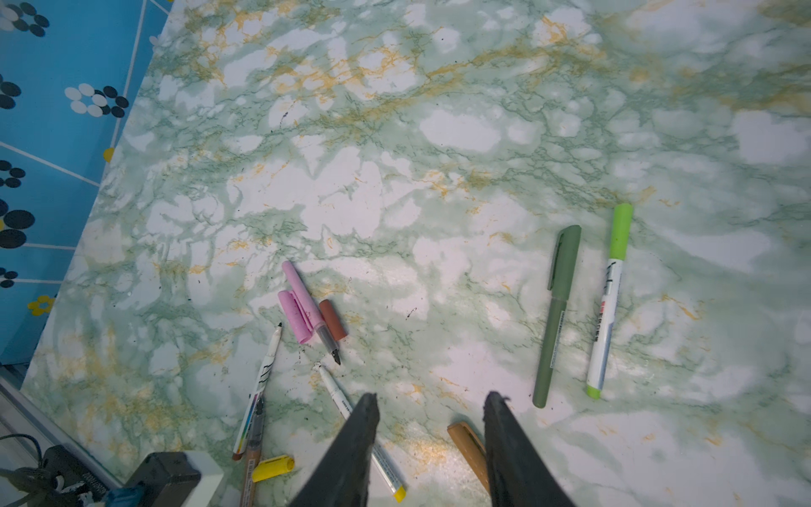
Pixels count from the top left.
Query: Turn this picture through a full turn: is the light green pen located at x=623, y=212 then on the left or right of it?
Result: right
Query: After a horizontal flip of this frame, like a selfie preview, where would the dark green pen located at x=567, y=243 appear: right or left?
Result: left
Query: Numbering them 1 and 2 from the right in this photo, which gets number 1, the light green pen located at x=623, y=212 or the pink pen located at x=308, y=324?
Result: the light green pen
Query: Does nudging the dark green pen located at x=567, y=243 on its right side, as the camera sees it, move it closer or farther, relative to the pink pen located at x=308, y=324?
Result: closer
